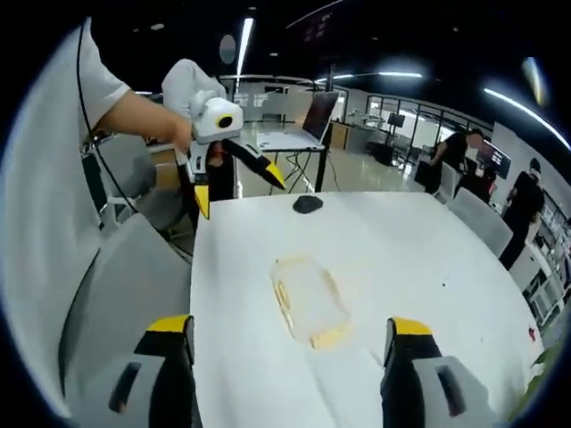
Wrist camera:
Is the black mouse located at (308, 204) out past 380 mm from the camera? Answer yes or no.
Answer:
Yes.
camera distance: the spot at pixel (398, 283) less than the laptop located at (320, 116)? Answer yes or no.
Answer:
Yes.
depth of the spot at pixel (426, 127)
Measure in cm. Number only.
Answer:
356.2
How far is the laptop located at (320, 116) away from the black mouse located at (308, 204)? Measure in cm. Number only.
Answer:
42.6
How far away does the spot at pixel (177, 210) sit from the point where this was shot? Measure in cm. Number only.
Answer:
89.0
